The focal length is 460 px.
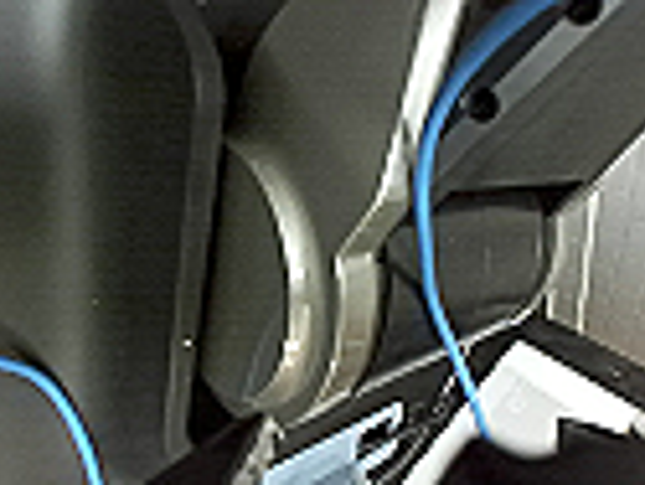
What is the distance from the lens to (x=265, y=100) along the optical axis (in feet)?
0.499

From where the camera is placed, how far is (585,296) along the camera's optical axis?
147.0 centimetres

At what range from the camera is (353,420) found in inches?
12.96

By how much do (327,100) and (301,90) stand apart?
11 mm

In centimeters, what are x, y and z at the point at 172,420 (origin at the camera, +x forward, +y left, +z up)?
(19.0, 6.2, -7.4)

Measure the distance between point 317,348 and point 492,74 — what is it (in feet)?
0.310

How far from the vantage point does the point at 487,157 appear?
13.7 centimetres

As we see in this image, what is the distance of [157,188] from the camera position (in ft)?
0.528

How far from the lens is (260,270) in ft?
0.516

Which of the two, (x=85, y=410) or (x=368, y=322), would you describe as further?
(x=85, y=410)

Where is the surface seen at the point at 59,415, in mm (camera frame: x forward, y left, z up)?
(185, 107, -70)

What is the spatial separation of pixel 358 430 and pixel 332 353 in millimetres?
216

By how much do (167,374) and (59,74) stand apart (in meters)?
0.115

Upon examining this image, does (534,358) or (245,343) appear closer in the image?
(245,343)

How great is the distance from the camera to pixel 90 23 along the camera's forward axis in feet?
0.493

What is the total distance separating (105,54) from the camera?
15.3 cm

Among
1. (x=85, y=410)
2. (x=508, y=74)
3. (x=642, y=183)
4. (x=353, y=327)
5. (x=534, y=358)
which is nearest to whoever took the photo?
(x=508, y=74)
